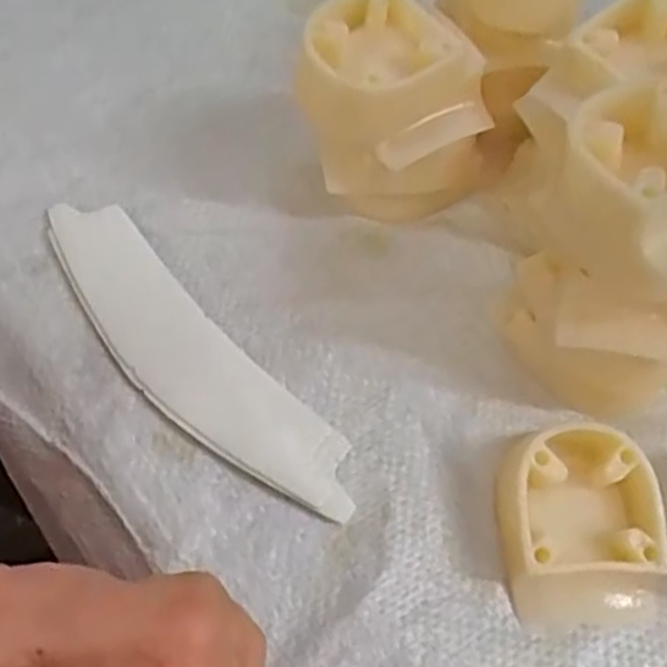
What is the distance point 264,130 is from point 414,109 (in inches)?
3.62

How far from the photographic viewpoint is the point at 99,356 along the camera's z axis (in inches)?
11.16

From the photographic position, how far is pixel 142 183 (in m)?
0.320

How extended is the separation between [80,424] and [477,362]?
0.480 ft

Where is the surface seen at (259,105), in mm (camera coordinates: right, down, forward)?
(-33, -103, 349)

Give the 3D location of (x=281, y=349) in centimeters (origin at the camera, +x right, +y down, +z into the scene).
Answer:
(-1.9, 0.6, 28.8)

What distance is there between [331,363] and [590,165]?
116 mm

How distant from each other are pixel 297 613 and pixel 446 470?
70 mm

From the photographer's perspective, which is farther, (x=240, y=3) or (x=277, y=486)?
(x=240, y=3)

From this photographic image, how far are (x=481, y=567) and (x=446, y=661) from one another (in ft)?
0.108

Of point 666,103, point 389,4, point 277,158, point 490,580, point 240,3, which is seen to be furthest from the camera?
point 240,3

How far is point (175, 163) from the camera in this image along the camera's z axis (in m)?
0.330

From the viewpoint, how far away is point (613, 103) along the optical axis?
22.8cm

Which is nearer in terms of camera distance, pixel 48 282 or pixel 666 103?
pixel 666 103

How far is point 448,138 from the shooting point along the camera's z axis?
283 millimetres

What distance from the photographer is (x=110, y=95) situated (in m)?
0.353

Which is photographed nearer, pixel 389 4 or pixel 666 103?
pixel 666 103

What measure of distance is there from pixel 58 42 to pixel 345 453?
0.248 metres

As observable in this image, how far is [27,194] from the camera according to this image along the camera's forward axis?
0.317m

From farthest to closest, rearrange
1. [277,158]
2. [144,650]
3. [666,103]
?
[277,158]
[666,103]
[144,650]

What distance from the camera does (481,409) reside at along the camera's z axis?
0.278m

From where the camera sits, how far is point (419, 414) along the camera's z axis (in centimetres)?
27.9

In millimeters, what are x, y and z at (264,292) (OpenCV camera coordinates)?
(-27, -16, 299)
